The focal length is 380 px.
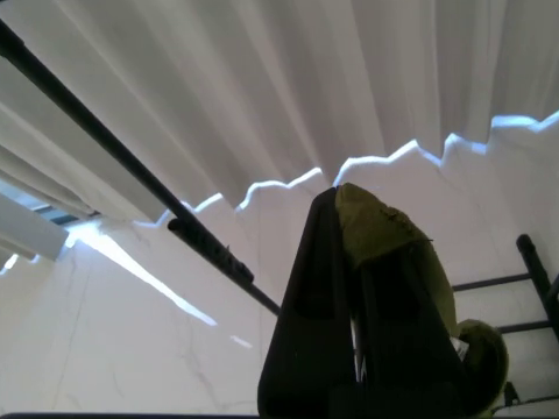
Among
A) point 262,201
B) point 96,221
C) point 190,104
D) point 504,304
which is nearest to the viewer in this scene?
point 504,304

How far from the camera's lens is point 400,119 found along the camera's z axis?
4.328 ft

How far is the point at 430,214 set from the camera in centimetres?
129.1

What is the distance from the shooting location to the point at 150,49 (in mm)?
1081

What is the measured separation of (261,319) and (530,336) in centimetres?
82.3

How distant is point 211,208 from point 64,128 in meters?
0.614

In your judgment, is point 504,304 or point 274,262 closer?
point 504,304

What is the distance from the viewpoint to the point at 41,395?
1465mm

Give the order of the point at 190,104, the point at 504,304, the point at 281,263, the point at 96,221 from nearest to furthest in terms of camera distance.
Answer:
the point at 504,304 < the point at 190,104 < the point at 281,263 < the point at 96,221

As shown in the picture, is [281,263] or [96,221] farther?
[96,221]

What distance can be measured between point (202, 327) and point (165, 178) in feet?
1.952

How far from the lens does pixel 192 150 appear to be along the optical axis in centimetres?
137.4

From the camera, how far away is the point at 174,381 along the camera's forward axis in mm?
1310

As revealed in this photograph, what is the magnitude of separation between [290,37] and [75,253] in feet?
4.583

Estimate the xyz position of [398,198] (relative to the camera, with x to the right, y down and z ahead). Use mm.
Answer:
(443, -40, 1364)

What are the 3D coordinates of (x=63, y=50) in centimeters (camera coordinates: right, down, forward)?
(-57.7, -42.7, 105.5)

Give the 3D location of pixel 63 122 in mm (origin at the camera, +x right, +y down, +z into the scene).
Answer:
(-700, -283, 1282)

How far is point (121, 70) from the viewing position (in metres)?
1.104

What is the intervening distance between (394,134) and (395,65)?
301 millimetres

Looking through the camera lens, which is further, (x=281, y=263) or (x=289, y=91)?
(x=281, y=263)

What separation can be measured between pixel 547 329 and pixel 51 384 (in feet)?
5.582

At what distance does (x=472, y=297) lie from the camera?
1.095 meters

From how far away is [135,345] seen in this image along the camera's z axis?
1.439 metres
